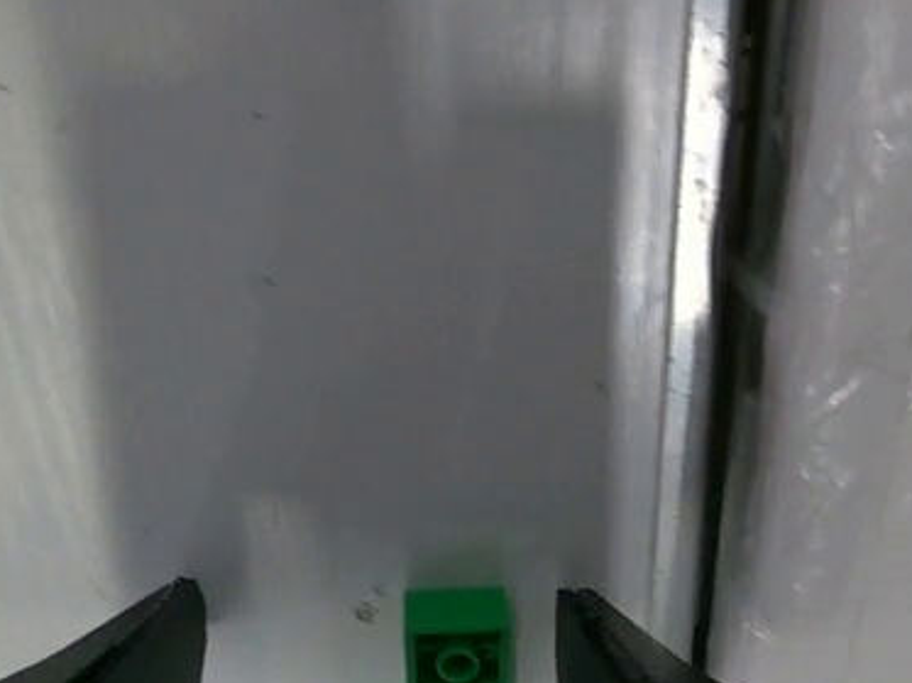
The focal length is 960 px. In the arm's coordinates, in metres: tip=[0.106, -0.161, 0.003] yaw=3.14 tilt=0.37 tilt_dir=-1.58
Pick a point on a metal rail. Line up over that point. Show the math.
Metal rail: pixel (700, 263)
Going straight down, the gripper lands at: (377, 592)
Error right in the picture ≈ 0.043 m
Error up in the picture ≈ 0.052 m
Picture right, in the arm's axes = (cos(yaw), sin(yaw)) = (cos(3.14), sin(3.14)) = (-1.000, 0.002)
Picture up, in the arm's axes = (-sin(yaw), cos(yaw)) = (-0.002, -1.000)
Move = error right * picture right + error up * picture up = 0.043 * (-1.000, 0.002) + 0.052 * (-0.002, -1.000) = (-0.043, -0.052) m
New position = tip + move = (0.106, -0.161) + (-0.043, -0.052) = (0.063, -0.213) m
Distance to move = sqrt((-0.043)^2 + (-0.052)^2) = 0.067 m
Lined up before the move (within 0.02 m)? 0.067 >= 0.02, so no
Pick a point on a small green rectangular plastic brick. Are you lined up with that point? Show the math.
Small green rectangular plastic brick: pixel (460, 679)
Going straight down, the gripper lands at: (377, 592)
Error right in the picture ≈ 0.013 m
Error up in the picture ≈ -0.011 m
Picture right, in the arm's axes = (cos(yaw), sin(yaw)) = (cos(3.14), sin(3.14)) = (-1.000, 0.002)
Picture up, in the arm's axes = (-sin(yaw), cos(yaw)) = (-0.002, -1.000)
Move = error right * picture right + error up * picture up = 0.013 * (-1.000, 0.002) + (-0.011) * (-0.002, -1.000) = (-0.013, 0.011) m
New position = tip + move = (0.106, -0.161) + (-0.013, 0.011) = (0.093, -0.150) m
Distance to move = sqrt((-0.013)^2 + 0.011^2) = 0.017 m
Lined up (within 0.02 m)? 0.017 < 0.02, so yes
